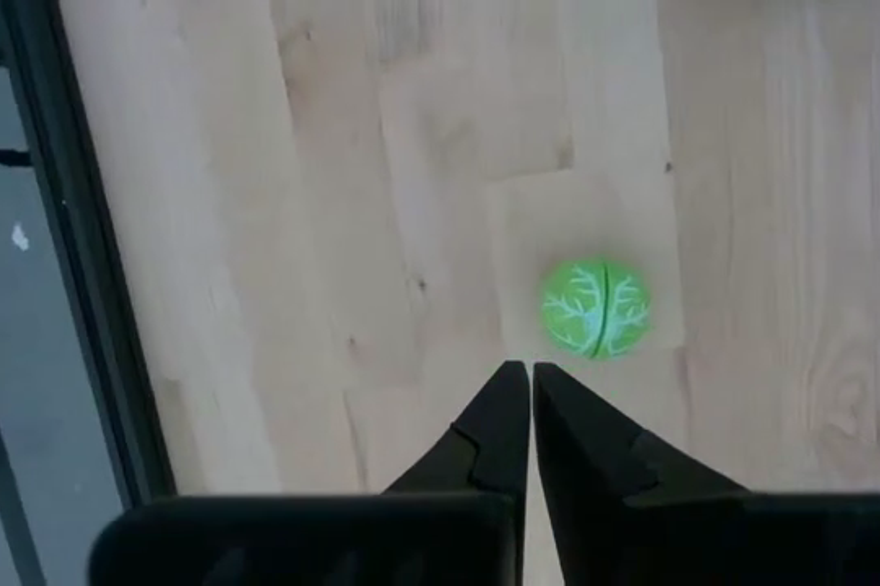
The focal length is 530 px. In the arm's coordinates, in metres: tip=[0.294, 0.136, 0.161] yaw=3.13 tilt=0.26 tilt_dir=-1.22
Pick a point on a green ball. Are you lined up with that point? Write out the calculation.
Green ball: pixel (595, 292)
Going straight down, the gripper lands at: (536, 307)
Gap right in the image ≈ 0.026 m
Gap up in the image ≈ 0.008 m
Image right, in the arm's axes = (cos(yaw), sin(yaw)) = (cos(3.13), sin(3.13)) = (-1.000, 0.012)
Image up, in the arm's axes = (-sin(yaw), cos(yaw)) = (-0.012, -1.000)
Move = gap right · image right + gap up · image up = 0.026 · (-1.000, 0.012) + 0.008 · (-0.012, -1.000) = (-0.026, -0.008) m
New position = tip + move = (0.294, 0.136) + (-0.026, -0.008) = (0.268, 0.128) m
Length of the move = √((-0.026)² + (-0.008)²) = 0.027 m
Lined up (within 0.02 m)? 0.027 ≥ 0.02, so no
